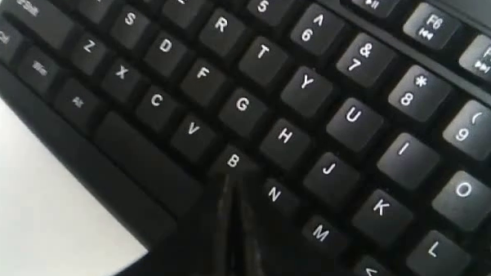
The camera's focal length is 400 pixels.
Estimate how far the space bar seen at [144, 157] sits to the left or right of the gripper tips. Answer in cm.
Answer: 3.5 to the left
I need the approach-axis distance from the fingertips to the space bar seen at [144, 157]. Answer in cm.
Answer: 4.2
